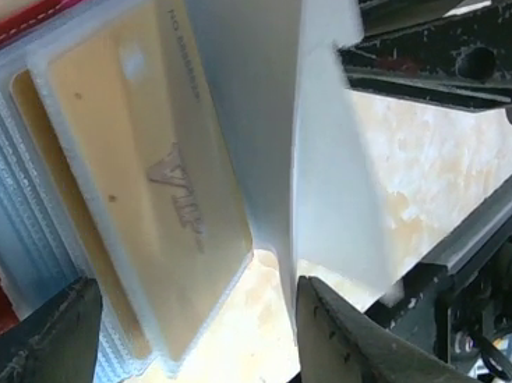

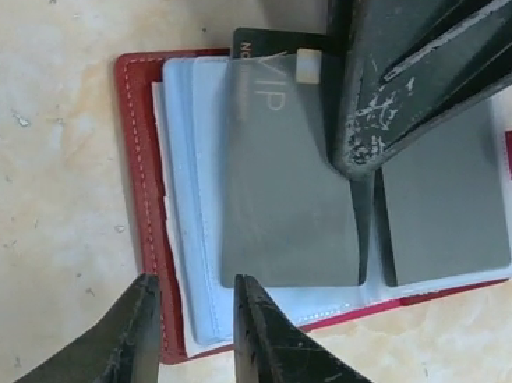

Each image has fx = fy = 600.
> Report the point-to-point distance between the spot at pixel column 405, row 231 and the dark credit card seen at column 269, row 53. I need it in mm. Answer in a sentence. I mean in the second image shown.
The straight-line distance between the spot at pixel column 405, row 231 and the dark credit card seen at column 269, row 53 is 84 millimeters.
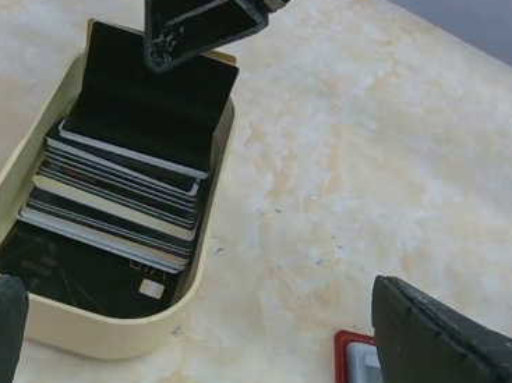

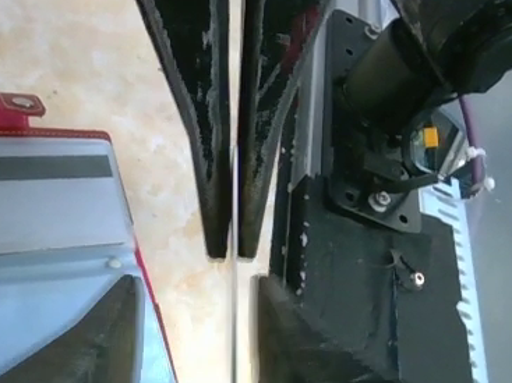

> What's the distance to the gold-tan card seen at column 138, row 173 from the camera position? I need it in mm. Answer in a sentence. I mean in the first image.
From the lens, the gold-tan card seen at column 138, row 173 is about 144 millimeters away.
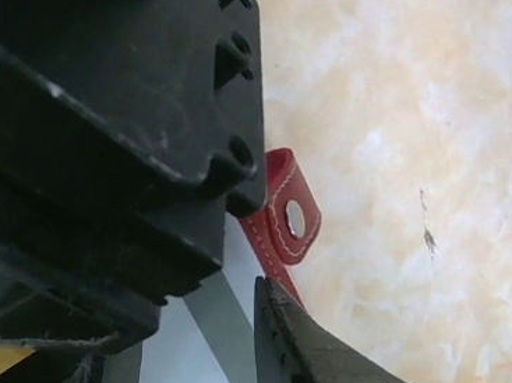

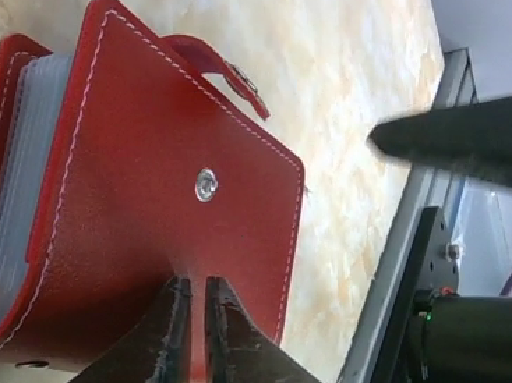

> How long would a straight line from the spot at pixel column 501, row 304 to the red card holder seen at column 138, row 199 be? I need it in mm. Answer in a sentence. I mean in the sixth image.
Measured in 3D, the distance from the spot at pixel column 501, row 304 to the red card holder seen at column 138, row 199 is 266 millimeters.
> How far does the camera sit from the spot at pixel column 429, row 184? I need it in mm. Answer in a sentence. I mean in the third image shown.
From where the picture was taken, the spot at pixel column 429, row 184 is about 441 millimeters away.
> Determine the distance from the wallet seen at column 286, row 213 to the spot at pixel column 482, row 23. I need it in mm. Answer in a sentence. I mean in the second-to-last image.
Taking depth into account, the wallet seen at column 286, row 213 and the spot at pixel column 482, row 23 are 119 millimeters apart.
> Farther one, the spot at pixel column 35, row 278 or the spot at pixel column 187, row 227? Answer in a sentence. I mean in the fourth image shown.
Depth comparison of the spot at pixel column 35, row 278 and the spot at pixel column 187, row 227: the farther is the spot at pixel column 187, row 227.
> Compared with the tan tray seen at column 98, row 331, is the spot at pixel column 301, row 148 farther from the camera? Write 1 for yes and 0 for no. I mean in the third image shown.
1
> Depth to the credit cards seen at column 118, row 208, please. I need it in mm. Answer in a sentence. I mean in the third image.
Seen from the camera, the credit cards seen at column 118, row 208 lies at a depth of 302 millimeters.
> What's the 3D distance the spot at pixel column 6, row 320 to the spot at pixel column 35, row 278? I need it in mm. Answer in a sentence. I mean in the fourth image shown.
The real-world distance between the spot at pixel column 6, row 320 and the spot at pixel column 35, row 278 is approximately 23 millimeters.
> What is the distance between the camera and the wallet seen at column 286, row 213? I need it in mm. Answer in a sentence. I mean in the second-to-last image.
The camera is separated from the wallet seen at column 286, row 213 by 156 millimeters.
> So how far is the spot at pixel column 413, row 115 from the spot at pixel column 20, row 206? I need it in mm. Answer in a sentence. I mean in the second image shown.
A string stretched from the spot at pixel column 413, row 115 to the spot at pixel column 20, row 206 would measure 126 millimeters.
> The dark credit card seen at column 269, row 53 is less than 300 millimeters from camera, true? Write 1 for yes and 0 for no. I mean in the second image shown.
1
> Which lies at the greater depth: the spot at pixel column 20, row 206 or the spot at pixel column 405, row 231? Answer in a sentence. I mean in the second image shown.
Comparing the spot at pixel column 20, row 206 with the spot at pixel column 405, row 231, the object at greater depth is the spot at pixel column 405, row 231.
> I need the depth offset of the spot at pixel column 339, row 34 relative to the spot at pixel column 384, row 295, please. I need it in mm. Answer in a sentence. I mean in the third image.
The spot at pixel column 339, row 34 is farther from the camera than the spot at pixel column 384, row 295 by 403 millimeters.
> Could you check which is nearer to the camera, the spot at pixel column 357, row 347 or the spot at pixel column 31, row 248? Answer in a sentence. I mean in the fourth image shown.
Looking at the spot at pixel column 357, row 347 and the spot at pixel column 31, row 248, what sits nearer the lens is the spot at pixel column 31, row 248.
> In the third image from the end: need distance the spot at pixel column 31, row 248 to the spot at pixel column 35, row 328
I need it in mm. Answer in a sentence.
Between the spot at pixel column 31, row 248 and the spot at pixel column 35, row 328, the distance is 35 millimeters.
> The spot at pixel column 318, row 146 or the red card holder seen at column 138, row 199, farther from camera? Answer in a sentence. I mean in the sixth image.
Looking at the spot at pixel column 318, row 146 and the red card holder seen at column 138, row 199, the one further back is the spot at pixel column 318, row 146.
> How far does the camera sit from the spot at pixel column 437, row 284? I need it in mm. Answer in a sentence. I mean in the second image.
Measured from the camera, the spot at pixel column 437, row 284 is 239 millimeters away.
